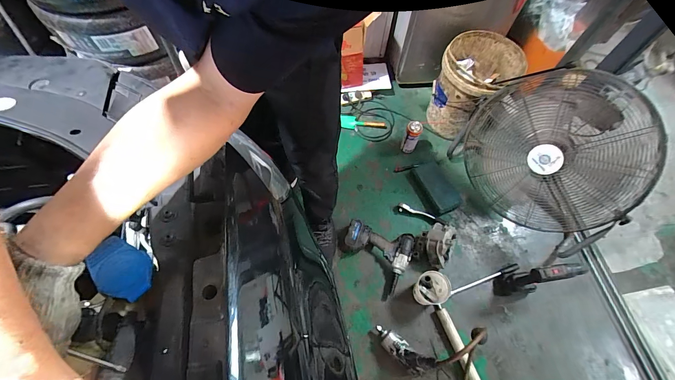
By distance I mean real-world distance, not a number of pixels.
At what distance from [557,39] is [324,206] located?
1.11m

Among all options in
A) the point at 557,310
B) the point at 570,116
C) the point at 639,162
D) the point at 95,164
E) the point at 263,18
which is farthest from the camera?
the point at 639,162

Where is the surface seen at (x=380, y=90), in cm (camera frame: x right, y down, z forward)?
(20.3, -47.0, 146.5)

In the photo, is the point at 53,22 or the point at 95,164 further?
the point at 53,22

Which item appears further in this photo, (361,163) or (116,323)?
(361,163)

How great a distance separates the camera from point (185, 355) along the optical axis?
1.066ft

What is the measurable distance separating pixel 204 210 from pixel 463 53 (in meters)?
1.23

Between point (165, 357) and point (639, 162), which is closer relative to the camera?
point (165, 357)

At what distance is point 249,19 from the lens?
274 mm

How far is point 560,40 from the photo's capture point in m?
1.19

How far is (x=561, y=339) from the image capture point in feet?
3.71

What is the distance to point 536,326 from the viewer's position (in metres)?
1.16

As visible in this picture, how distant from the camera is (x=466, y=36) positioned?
119.1cm

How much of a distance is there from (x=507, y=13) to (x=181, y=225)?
1.37 m

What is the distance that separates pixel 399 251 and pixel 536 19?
3.418 ft

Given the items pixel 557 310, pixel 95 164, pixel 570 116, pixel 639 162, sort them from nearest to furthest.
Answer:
pixel 95 164 < pixel 570 116 < pixel 557 310 < pixel 639 162

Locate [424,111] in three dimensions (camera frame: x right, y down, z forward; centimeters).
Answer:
(41.6, -37.7, 148.3)

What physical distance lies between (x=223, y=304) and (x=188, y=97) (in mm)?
235

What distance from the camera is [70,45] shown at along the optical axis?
1184mm

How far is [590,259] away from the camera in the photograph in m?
1.27

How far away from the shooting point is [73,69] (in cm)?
58.3

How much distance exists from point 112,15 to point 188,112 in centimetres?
108.3

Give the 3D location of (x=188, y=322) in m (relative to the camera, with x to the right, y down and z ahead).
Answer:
(-0.162, 0.144, 0.337)
